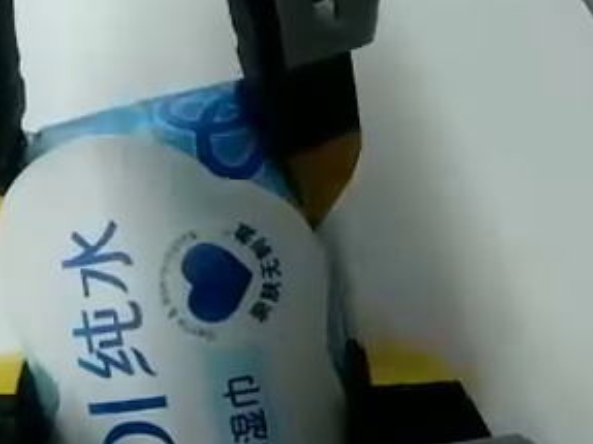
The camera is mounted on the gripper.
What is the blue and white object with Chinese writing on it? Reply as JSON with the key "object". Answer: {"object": "pack of wet wipes"}
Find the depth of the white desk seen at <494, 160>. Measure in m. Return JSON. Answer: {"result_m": 0.191}
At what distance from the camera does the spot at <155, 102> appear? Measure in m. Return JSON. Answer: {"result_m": 0.103}
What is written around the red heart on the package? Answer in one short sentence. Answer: The heart is blue, not red, and it has small Chinese characters beside it.
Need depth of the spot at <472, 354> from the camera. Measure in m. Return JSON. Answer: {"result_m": 0.165}
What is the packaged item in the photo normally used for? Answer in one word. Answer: Wiping
